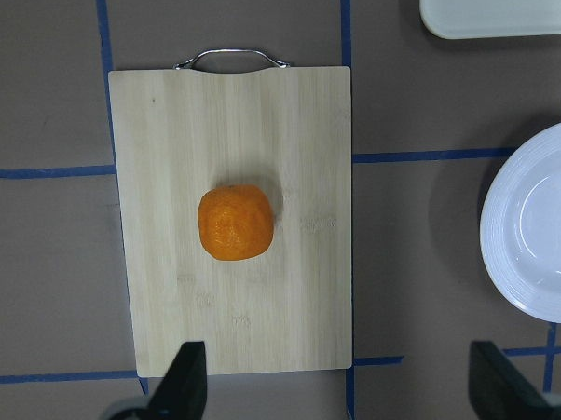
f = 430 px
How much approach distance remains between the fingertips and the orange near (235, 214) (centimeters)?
22.8 cm.
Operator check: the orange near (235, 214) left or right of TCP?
Left, judging by the image.
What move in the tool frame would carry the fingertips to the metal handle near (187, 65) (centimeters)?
It's 12.8 cm to the left, 15.9 cm up and 29.4 cm forward in the gripper's frame.
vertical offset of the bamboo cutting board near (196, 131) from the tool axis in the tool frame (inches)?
Shift 3.6 in up.
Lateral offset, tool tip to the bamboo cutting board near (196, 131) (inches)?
Estimate: 4.7 in to the left.
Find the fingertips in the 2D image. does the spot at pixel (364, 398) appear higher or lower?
In the 2D image, the spot at pixel (364, 398) appears lower than the fingertips.
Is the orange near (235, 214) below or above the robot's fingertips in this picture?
The orange near (235, 214) appears above the robot's fingertips in the picture.
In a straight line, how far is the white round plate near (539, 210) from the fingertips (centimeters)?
My estimate: 40.4 cm.
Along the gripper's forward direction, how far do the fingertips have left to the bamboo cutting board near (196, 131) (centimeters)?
That'd be 28.8 cm.
